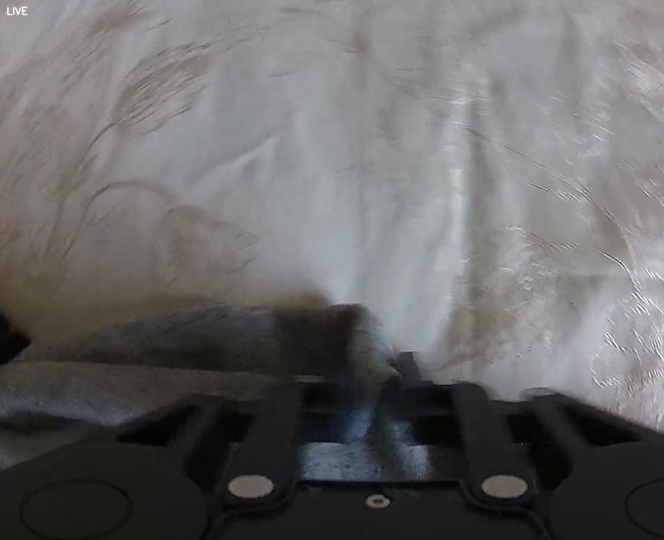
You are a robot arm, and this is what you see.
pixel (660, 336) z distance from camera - 0.17 metres
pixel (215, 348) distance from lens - 0.16 metres
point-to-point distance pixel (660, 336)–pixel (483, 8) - 0.22 metres
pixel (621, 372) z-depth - 0.17 metres
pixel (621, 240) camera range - 0.18 metres
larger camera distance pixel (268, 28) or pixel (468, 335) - pixel (268, 28)
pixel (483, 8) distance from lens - 0.22 metres
